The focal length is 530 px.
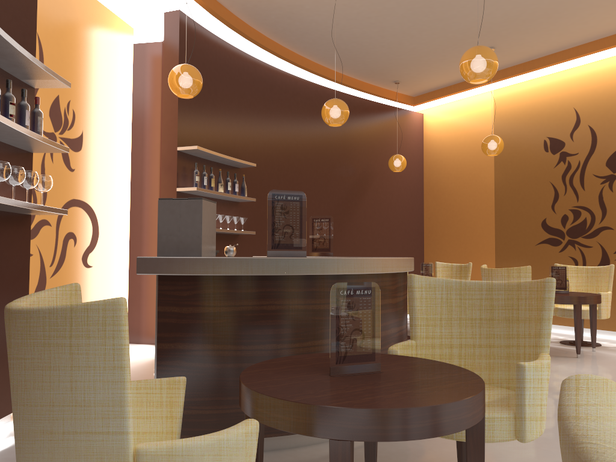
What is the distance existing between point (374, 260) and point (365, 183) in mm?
5842

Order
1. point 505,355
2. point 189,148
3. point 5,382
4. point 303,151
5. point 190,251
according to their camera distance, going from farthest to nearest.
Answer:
1. point 303,151
2. point 189,148
3. point 5,382
4. point 190,251
5. point 505,355

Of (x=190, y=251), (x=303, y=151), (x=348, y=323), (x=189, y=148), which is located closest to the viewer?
(x=348, y=323)

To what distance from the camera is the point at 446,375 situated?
6.36 ft

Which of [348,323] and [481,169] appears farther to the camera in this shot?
[481,169]

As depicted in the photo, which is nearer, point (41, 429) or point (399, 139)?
point (41, 429)

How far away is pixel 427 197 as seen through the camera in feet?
32.7

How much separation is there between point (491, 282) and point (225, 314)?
56.9 inches

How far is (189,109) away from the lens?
6024 mm

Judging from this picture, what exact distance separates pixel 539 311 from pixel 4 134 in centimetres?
302

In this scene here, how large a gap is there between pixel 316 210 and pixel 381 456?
18.2ft

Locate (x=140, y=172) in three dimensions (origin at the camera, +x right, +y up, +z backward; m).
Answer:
(-2.11, 0.73, -6.72)

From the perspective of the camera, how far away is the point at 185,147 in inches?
226

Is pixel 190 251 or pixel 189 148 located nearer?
pixel 190 251

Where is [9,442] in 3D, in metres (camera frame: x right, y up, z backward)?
(-1.76, -1.25, -3.15)

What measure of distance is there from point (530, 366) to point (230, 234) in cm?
496

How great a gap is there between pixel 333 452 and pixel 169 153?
4.80 metres

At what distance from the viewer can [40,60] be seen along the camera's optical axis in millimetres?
4812

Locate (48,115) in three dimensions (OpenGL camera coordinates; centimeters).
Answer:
(-239, 107, -491)

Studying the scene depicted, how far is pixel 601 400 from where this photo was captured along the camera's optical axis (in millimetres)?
387

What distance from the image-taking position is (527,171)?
8.33 meters

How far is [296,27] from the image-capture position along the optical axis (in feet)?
22.2

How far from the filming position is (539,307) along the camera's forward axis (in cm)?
247
